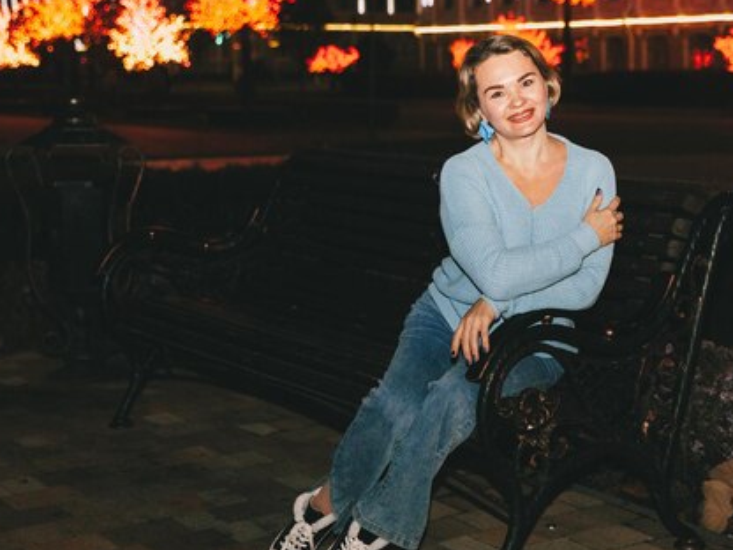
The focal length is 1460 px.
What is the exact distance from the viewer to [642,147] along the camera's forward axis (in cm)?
2735

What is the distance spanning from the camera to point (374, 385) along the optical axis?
4579 millimetres

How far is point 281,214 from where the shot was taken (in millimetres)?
6294

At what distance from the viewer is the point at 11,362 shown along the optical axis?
7310mm

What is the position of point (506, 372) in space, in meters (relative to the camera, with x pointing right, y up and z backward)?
(0.37, -0.26, -3.90)

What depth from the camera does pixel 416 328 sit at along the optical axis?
4371mm

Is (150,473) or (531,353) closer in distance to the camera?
(531,353)

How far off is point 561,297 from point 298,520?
1010 millimetres

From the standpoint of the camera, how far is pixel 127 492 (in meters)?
5.12

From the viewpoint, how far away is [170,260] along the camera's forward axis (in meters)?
6.33

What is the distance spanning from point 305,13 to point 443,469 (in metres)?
40.8

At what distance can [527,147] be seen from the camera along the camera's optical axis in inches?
165

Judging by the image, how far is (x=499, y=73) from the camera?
4.09 m

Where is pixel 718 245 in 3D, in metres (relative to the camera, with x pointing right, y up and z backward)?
(1.06, 0.09, -4.37)

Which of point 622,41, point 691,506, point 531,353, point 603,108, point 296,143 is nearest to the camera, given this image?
point 531,353

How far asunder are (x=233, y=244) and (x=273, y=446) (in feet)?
3.18

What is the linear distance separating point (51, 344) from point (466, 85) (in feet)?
12.3

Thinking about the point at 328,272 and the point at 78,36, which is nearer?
the point at 328,272

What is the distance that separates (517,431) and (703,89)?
43639 millimetres

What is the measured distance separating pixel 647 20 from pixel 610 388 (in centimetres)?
6432

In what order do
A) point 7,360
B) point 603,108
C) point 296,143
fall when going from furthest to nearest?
point 603,108 > point 296,143 > point 7,360

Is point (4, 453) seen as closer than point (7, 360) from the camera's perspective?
Yes

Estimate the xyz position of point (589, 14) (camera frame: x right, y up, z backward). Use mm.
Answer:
(10836, 12643, -70747)
